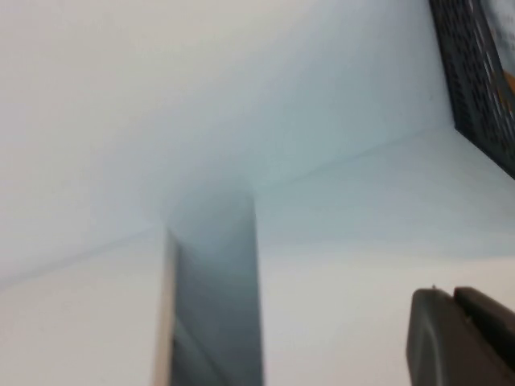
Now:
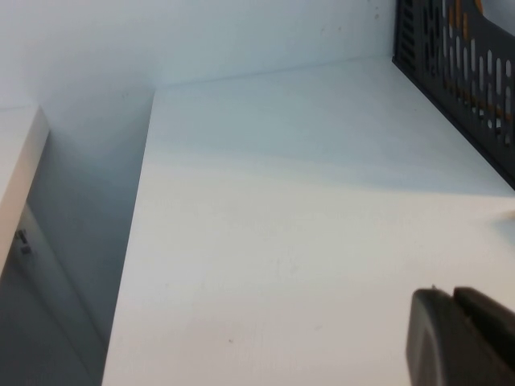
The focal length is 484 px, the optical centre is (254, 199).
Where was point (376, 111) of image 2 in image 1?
[448, 183]
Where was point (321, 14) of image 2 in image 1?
[381, 106]
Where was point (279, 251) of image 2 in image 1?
[388, 332]
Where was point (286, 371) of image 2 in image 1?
out of view
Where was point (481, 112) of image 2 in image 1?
out of view
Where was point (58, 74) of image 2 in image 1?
[176, 199]
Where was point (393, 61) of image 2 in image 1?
[455, 128]
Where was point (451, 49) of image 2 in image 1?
[503, 124]
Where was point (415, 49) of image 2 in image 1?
[472, 121]
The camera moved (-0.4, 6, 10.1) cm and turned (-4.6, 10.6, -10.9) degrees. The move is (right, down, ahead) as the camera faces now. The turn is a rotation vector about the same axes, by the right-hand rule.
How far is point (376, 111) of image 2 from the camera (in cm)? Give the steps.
Match in image 1: (448, 183)
Lens distortion: small
With the camera's turn undone = (448, 183) rotated by (4.6, -10.6, 10.9) degrees = (354, 173)
Shift in y = 173 − 111 = 62 px
Pixels from centre = 173 − 199 = -26 px
Depth = (focal length × move down − pixels from centre × move ahead) ÷ shift = (484 × 6 − (-26) × 10.1) ÷ 62 = (2904 − (-262.6)) ÷ 62 = 3166.6 ÷ 62 = 51.1 cm
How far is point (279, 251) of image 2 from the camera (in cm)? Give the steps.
Match in image 1: (388, 332)
Lens distortion: small
With the camera's turn undone = (388, 332) rotated by (4.6, -10.6, 10.9) degrees = (272, 301)
Shift in y = 301 − 251 = 50 px
Pixels from centre = 301 − 199 = 102 px
Depth = (focal length × move down − pixels from centre × move ahead) ÷ shift = (484 × 6 − 102 × 10.1) ÷ 50 = (2904 − 1030.2) ÷ 50 = 1873.8 ÷ 50 = 37.5 cm
